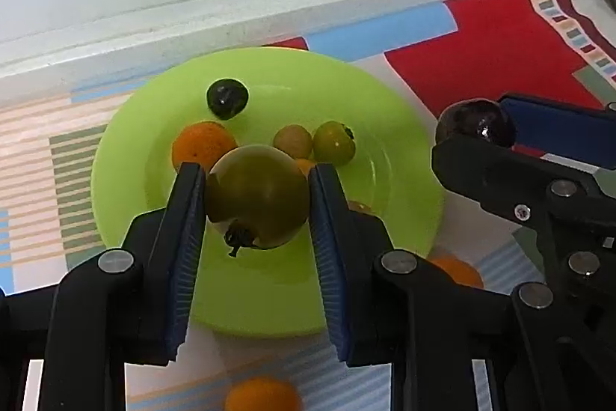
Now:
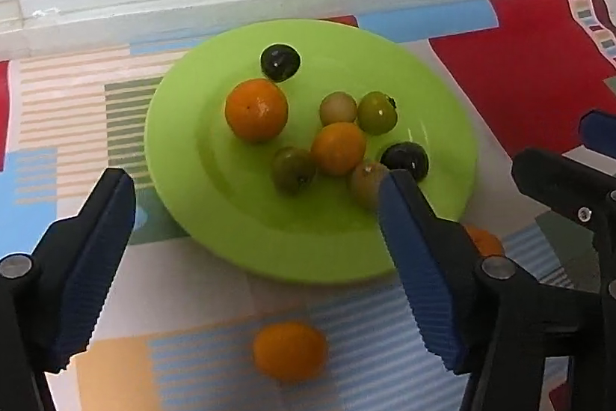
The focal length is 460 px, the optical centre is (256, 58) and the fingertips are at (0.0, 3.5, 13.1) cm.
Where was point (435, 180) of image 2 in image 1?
[401, 212]
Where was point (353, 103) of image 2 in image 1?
[307, 136]
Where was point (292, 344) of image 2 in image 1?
[264, 398]
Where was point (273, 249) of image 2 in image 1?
[236, 303]
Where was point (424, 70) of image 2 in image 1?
[381, 88]
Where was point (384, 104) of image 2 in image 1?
[340, 135]
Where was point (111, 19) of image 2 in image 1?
[48, 68]
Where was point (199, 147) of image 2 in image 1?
[149, 199]
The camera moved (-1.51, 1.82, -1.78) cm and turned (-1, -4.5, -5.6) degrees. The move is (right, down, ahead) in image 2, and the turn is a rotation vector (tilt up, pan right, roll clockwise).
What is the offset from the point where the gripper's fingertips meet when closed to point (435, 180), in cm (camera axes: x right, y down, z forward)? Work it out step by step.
In image 1: (401, 212)
Lens distortion: significant, but it mostly cancels in the depth
With the camera's turn undone = (401, 212) rotated by (1, 4.5, 5.6) degrees = (425, 223)
Disparity in y = 223 - 180 = 43 px
Pixels from centre = 223 - 58 = 165 px
Depth = (focal length * move down - pixels from centre * move ahead) / disparity = (460 * 1.82 - 165 * (-1.78)) / 43 = (837.2 - (-293.7)) / 43 = 1130.9 / 43 = 26.3 cm
Right of the camera: about 11.1 cm
Down from the camera: about 7.5 cm
From the fingertips = (right, down, depth) - fingertips = (11.1, 7.5, 26.3) - (0.0, 3.5, 13.1) = (11.1, 4.0, 13.2) cm
If I closed now, would that point be between the fingertips? no
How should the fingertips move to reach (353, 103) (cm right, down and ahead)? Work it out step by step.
In image 1: (307, 136)
Lens distortion: small
With the camera's turn undone = (307, 136) rotated by (1, 4.5, 5.6) degrees = (336, 135)
Disparity in y = 135 - 103 = 32 px
Pixels from centre = 135 - 58 = 77 px
Depth = (focal length * move down - pixels from centre * move ahead) / disparity = (460 * 1.82 - 77 * (-1.78)) / 32 = (837.2 - (-137.06)) / 32 = 974.26 / 32 = 30.4 cm
Right of the camera = (x - centre x) * depth / focal length = (353 - 256) * 30.4 / 460 = 6.4 cm
Down from the camera = (y - centre y) * depth / focal length = (103 - 58) * 30.4 / 460 = 3.0 cm
From the fingertips = (right, down, depth) - fingertips = (6.4, 3.0, 30.4) - (0.0, 3.5, 13.1) = (6.4, -0.5, 17.3) cm
If I closed now, would that point be between the fingertips? no
